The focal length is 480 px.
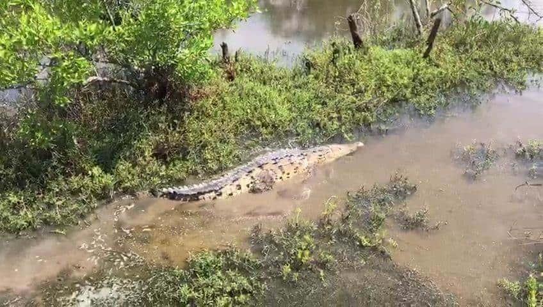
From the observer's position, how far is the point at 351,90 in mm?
9219

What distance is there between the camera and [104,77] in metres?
7.71

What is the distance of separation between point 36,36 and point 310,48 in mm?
6549

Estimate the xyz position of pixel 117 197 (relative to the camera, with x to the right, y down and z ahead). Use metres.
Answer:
(-2.20, 0.63, 6.88)

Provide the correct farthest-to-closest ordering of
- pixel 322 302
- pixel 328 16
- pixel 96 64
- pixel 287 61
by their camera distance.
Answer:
pixel 328 16, pixel 287 61, pixel 96 64, pixel 322 302

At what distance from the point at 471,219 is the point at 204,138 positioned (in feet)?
13.6

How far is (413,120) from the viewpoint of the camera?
883cm

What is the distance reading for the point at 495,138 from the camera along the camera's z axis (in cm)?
830

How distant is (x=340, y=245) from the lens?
20.3 ft

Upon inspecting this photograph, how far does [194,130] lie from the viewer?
7.86 metres

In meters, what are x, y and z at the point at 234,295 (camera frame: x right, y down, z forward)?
(-0.42, 1.62, 5.49)

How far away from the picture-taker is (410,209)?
6.74 m

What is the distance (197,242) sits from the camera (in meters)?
6.25

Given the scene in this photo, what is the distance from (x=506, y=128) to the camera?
857cm

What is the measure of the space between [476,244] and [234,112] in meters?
4.40

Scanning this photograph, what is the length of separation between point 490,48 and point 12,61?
9445mm

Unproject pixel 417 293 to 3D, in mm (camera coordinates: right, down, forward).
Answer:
(1675, 1609, 5539)

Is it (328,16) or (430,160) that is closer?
(430,160)

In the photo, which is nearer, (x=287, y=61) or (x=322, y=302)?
(x=322, y=302)

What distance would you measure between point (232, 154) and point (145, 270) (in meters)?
2.50

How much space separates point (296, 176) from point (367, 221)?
1.43 metres

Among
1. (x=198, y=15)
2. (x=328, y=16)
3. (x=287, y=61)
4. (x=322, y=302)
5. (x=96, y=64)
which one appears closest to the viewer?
(x=322, y=302)

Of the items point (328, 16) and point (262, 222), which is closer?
point (262, 222)
